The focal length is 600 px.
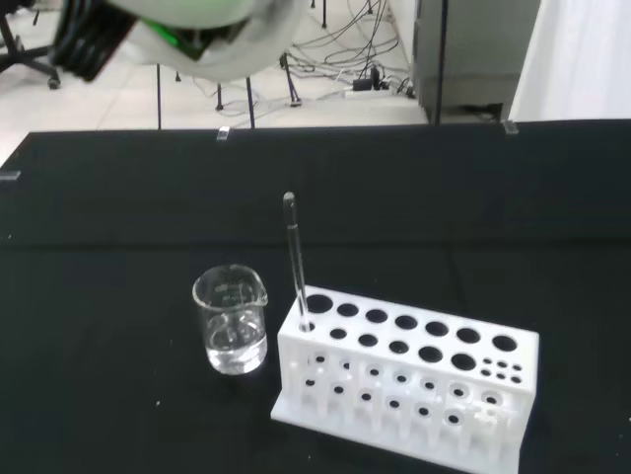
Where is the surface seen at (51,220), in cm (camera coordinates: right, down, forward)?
(-37.9, -2.5, 86.4)

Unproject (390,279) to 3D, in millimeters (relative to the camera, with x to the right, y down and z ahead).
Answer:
(89, 52, 740)

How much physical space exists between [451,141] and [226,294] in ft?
1.758

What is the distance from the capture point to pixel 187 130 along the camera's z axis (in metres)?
1.069

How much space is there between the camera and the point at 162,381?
0.627 meters

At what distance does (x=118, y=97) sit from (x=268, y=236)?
242.8 cm

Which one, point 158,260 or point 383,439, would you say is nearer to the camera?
point 383,439

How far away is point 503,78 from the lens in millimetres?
2429

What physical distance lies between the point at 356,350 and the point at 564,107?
54.92 inches

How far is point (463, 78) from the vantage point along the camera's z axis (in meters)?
2.432

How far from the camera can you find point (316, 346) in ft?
1.809

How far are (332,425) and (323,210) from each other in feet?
1.186

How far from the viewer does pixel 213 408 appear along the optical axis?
599mm

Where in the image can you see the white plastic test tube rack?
(403, 380)

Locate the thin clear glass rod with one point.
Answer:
(295, 263)

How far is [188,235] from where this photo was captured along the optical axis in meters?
0.826

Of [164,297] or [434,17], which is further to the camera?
[434,17]

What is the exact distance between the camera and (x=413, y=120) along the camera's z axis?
105.64 inches

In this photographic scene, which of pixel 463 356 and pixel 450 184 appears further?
pixel 450 184
